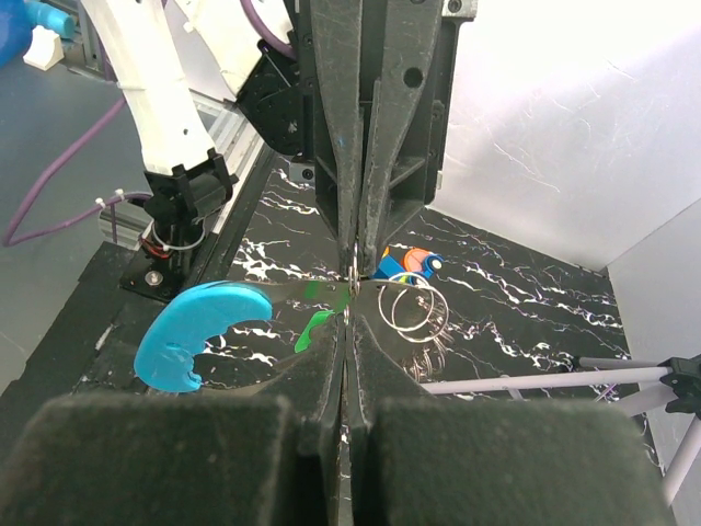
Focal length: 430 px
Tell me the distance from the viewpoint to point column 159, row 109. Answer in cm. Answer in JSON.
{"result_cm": 41.6}

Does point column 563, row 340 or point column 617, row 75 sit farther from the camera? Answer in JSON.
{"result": "point column 563, row 340"}

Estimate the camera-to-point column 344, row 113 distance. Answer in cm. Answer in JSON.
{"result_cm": 16.7}

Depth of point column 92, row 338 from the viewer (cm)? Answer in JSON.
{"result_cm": 47.5}

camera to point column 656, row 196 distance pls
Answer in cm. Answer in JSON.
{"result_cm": 75.9}

